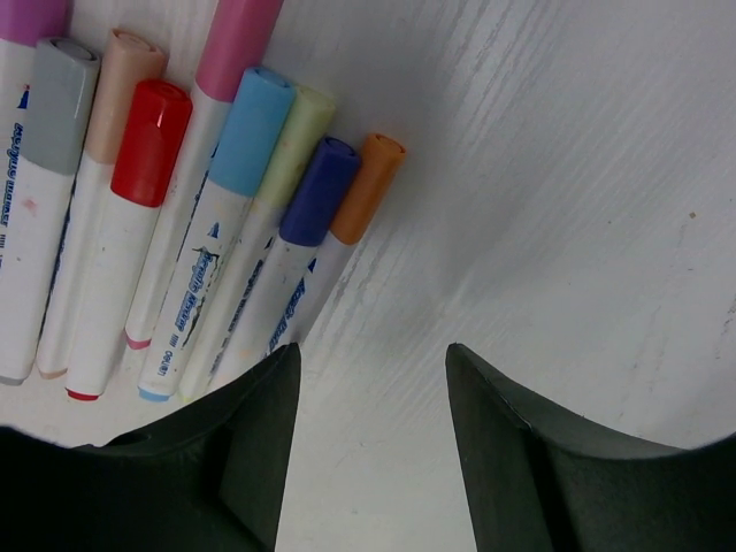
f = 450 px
Depth estimate for the spot at pixel <64, 107>, please.
Approximately 10.8 cm.

Depth estimate for the spot at pixel <275, 487>, please.
Approximately 11.1 cm.

Depth estimate for the spot at pixel <240, 156>, please.
Approximately 11.6 cm.

Depth estimate for the spot at pixel <58, 146>, please.
Approximately 11.3 cm.

